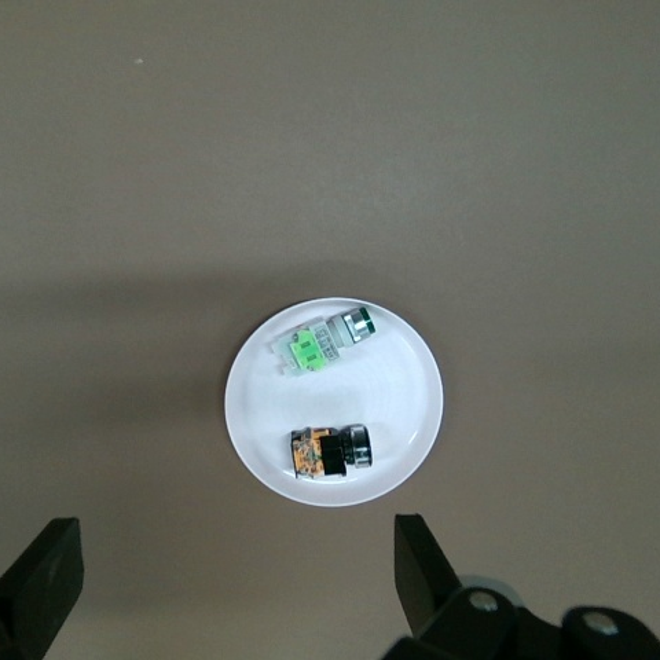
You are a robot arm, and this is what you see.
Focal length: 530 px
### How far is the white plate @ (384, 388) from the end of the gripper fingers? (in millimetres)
315 mm

